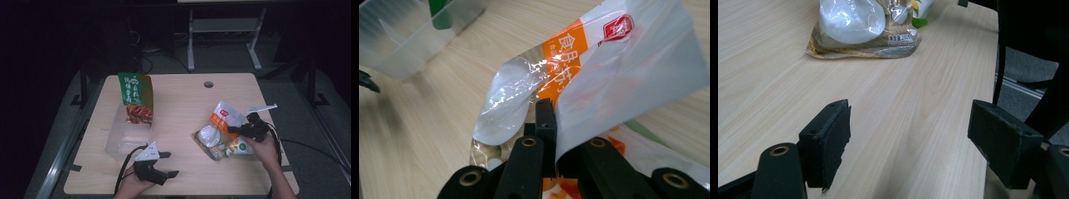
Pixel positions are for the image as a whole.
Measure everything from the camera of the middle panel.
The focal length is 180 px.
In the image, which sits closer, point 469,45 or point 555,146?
point 555,146

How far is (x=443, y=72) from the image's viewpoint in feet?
0.982

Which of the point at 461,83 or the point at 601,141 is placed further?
the point at 461,83

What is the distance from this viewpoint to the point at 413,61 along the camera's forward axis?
1.020 feet

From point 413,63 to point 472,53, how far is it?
0.358 ft

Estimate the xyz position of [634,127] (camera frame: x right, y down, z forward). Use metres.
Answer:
(0.083, 0.023, 0.147)

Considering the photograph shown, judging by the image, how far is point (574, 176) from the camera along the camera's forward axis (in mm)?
76

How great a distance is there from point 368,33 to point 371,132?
0.670 ft

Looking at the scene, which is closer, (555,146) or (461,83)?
(555,146)

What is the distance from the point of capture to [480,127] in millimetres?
169

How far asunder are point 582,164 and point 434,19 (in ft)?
1.085

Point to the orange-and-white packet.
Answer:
(608, 70)

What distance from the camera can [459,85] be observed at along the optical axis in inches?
10.49

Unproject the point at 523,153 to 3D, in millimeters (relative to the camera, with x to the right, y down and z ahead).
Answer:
(-4, 19, 64)

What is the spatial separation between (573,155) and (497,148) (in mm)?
91

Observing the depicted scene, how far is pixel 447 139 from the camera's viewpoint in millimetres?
222

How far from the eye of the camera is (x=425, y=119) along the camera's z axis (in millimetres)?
257

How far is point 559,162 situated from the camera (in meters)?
0.077
